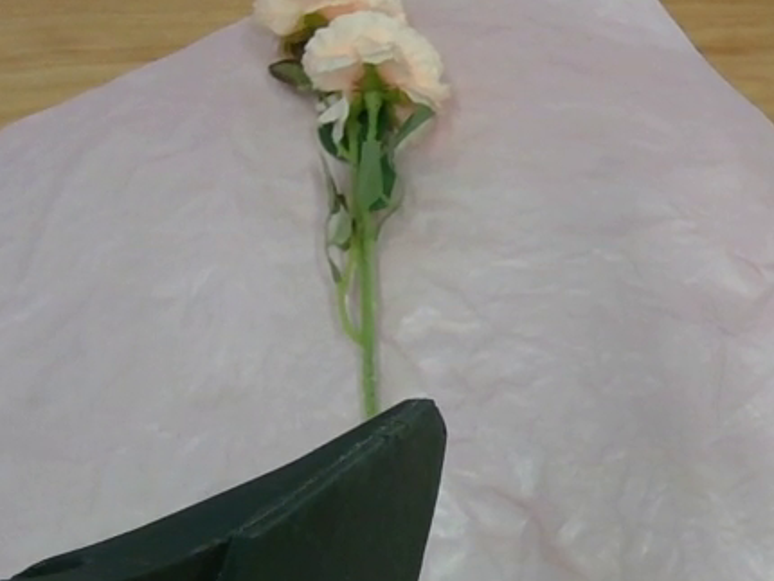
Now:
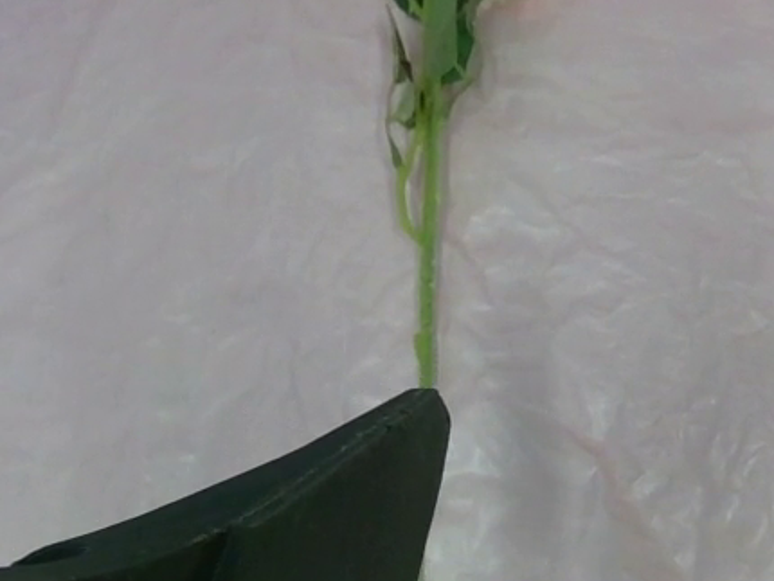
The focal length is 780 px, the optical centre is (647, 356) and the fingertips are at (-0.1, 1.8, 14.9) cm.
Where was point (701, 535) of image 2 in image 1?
[622, 567]
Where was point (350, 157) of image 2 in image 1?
[294, 278]
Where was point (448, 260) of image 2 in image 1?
[385, 357]
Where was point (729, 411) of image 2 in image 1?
[637, 460]
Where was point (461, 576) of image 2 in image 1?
out of view
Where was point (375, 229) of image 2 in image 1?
[319, 336]
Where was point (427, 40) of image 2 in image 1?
[356, 177]
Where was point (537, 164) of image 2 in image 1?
[455, 271]
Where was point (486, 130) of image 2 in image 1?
[410, 246]
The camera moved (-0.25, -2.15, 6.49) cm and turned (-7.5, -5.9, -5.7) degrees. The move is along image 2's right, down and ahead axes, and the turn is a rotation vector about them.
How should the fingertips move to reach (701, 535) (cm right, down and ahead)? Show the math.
In image 1: (622, 567)
Lens distortion: small
Without the rotation = (622, 567) rotated by (7.5, 5.9, 5.7) degrees = (687, 461)
Parallax in y = 461 - 535 = -74 px
Pixels from centre = 461 - 356 = 105 px
Depth = (focal length × move down - pixels from centre × move ahead) / parallax = (780 × (-2.15) - 105 × 6.49) / (-74) = (-1677 - 681.45) / (-74) = -2358.45 / (-74) = 31.9 cm
Right of the camera = (x - centre x) × depth / focal length = (701 - 647) × 31.9 / 780 = 2.2 cm
Down from the camera = (y - centre y) × depth / focal length = (535 - 356) × 31.9 / 780 = 7.3 cm
Offset = (right, down, depth) - fingertips = (2.2, 7.3, 31.9) - (-0.1, 1.8, 14.9) = (2.3, 5.5, 17.0) cm
Would the fingertips close on that exact spot? no
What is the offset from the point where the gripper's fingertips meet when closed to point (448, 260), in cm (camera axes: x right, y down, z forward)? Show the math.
In image 1: (385, 357)
Lens distortion: small
Without the rotation = (385, 357) rotated by (7.5, 5.9, 5.7) degrees = (476, 234)
Parallax in x = 476 - 448 = 28 px
Pixels from centre = 476 - 647 = -171 px
Depth = (focal length × move right - pixels from centre × move ahead) / parallax = (780 × (-0.25) - (-171) × 6.49) / 28 = (-195 - (-1109.79)) / 28 = 914.79 / 28 = 32.7 cm
Right of the camera = (x - centre x) × depth / focal length = (448 - 647) × 32.7 / 780 = -8.3 cm
Down from the camera = (y - centre y) × depth / focal length = (260 - 356) × 32.7 / 780 = -4.0 cm
Offset = (right, down, depth) - fingertips = (-8.3, -4.0, 32.7) - (-0.1, 1.8, 14.9) = (-8.2, -5.8, 17.8) cm
Would the fingertips close on that exact spot? no
